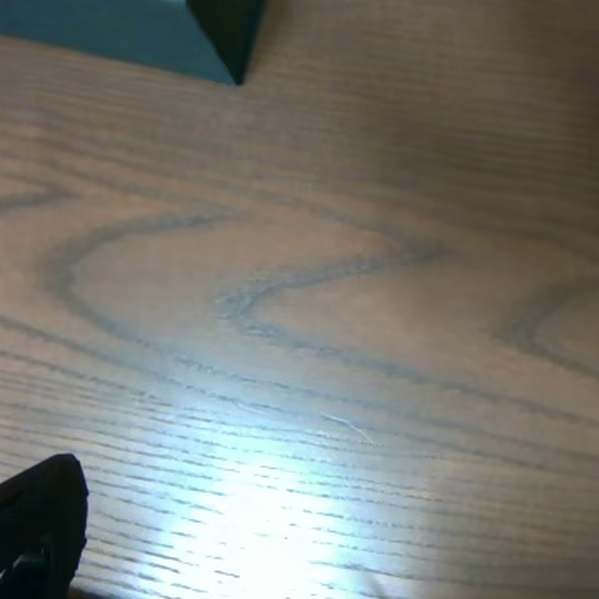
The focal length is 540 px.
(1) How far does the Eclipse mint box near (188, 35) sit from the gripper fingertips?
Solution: 7.8 inches.
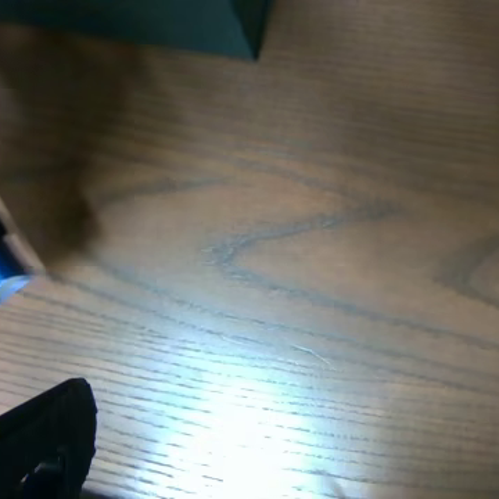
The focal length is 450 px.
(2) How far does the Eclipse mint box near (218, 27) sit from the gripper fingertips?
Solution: 8.6 inches.
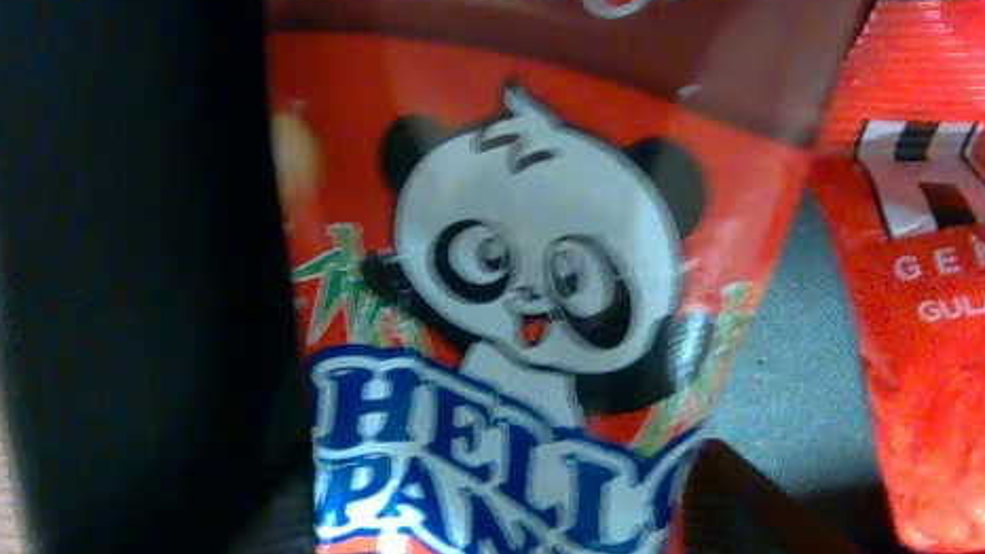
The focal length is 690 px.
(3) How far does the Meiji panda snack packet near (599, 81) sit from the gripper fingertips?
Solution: 2.3 inches.
